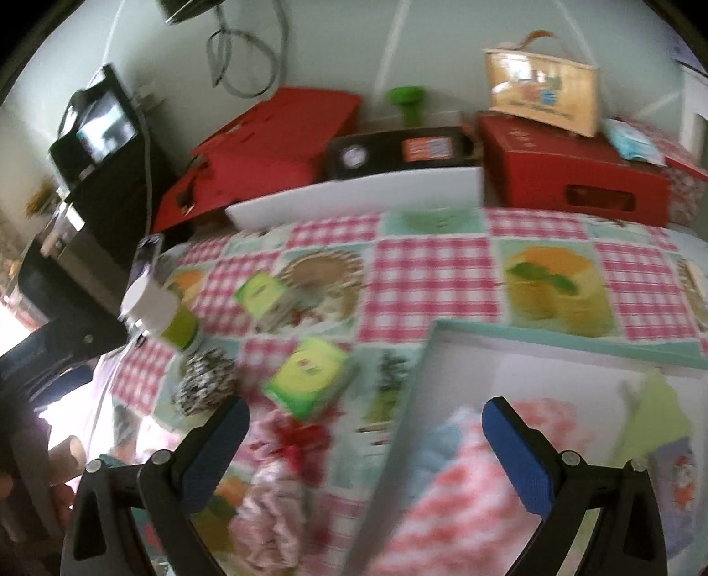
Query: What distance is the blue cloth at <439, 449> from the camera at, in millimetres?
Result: It's roughly 139 millimetres from the lens.
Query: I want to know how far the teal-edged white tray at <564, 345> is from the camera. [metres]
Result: It's 0.154 metres away.
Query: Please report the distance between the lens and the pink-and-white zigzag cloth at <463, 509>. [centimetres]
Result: The depth is 10.1 centimetres.
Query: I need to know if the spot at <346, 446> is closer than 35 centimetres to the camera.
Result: Yes.
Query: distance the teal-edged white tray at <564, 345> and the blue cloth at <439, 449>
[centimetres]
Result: Around 11.5 centimetres.
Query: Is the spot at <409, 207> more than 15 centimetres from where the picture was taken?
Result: Yes.
